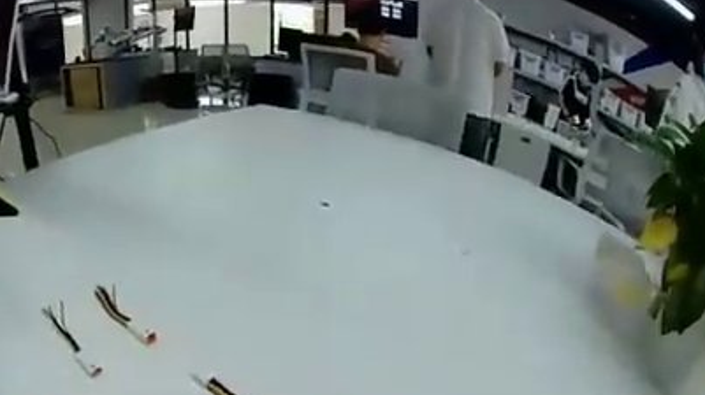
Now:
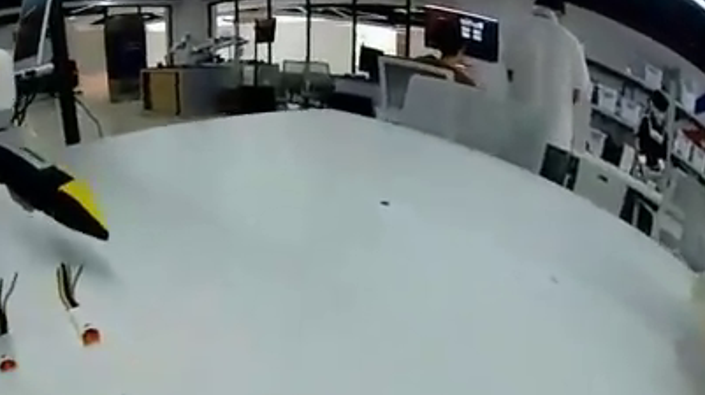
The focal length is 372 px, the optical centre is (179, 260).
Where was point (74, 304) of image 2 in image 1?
[126, 319]
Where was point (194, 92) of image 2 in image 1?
[115, 84]
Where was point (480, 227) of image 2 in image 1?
[405, 214]
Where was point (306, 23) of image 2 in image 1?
[224, 7]
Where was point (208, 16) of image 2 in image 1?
[125, 6]
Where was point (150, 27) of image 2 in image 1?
[67, 21]
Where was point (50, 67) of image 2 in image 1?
[15, 96]
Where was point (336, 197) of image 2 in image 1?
[287, 202]
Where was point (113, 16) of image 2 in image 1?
[30, 14]
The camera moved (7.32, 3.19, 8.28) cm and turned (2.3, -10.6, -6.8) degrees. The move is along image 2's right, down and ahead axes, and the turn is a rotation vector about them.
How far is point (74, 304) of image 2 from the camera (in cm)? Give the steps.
Same point in image 1: (126, 319)
Lens distortion: small
With the camera's turn undone = (126, 319) rotated by (-2.3, 10.6, 6.8) degrees = (187, 331)
Shift in x = 187 - 74 = 113 px
Pixels from centre = 187 - 179 = 8 px
Depth = (focal length * move right - pixels from centre * move ahead) / shift = (372 * 7.32 - 8 * 8.28) / 113 = (2723.04 - 66.24) / 113 = 2656.8 / 113 = 23.5 cm
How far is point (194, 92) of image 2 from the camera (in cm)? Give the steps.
Same point in image 1: (115, 84)
Lens distortion: too large to triangulate
Estimated depth ~ 420.4 cm
